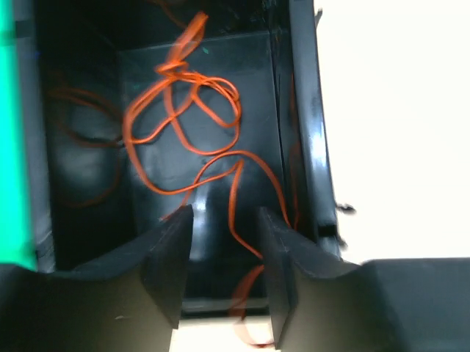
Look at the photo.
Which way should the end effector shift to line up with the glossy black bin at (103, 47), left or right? left
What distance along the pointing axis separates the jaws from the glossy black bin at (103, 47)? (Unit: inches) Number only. 3.3
